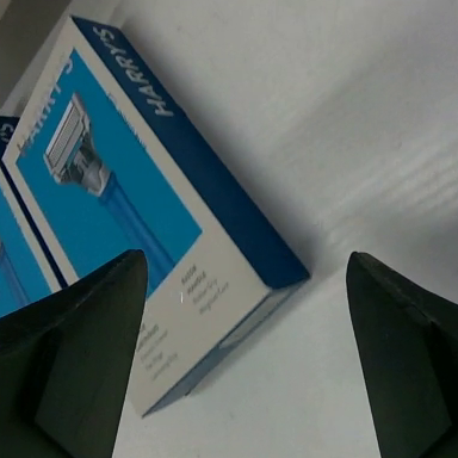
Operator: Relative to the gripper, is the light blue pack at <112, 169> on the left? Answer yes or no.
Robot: yes
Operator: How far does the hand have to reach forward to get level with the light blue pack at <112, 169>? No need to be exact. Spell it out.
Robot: eight centimetres
